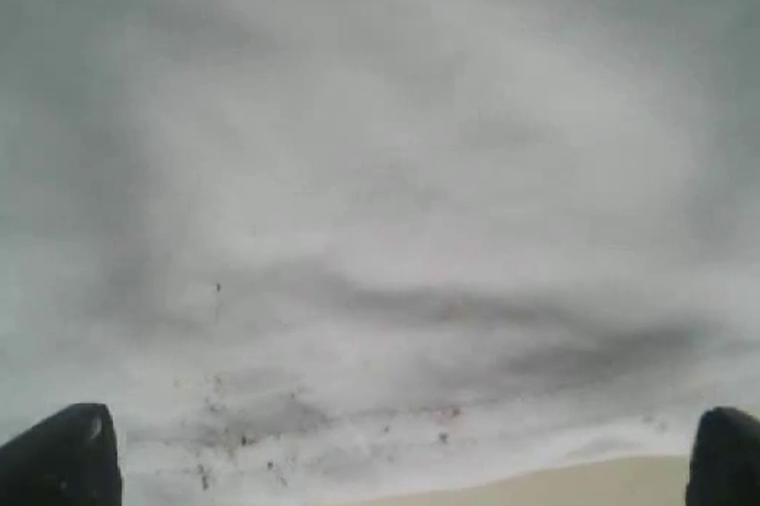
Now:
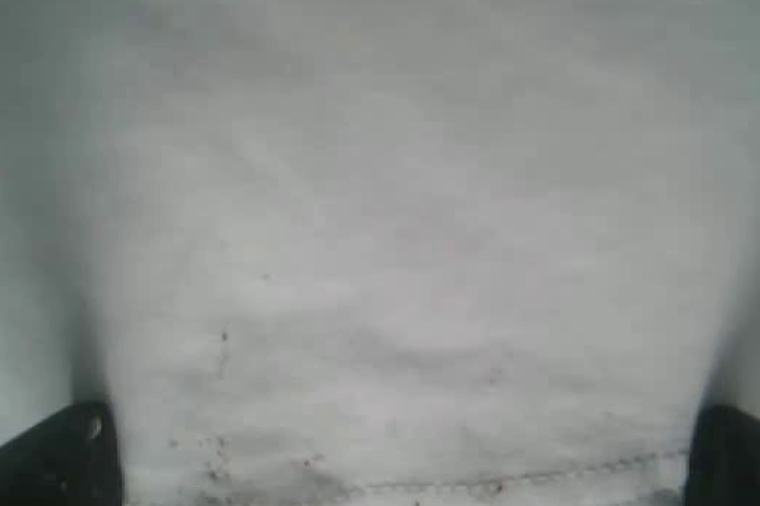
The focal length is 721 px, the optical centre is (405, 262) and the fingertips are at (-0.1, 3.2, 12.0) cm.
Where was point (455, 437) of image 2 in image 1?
[419, 369]
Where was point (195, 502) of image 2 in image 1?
[197, 434]
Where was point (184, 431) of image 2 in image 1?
[185, 373]
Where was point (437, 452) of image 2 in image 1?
[405, 382]
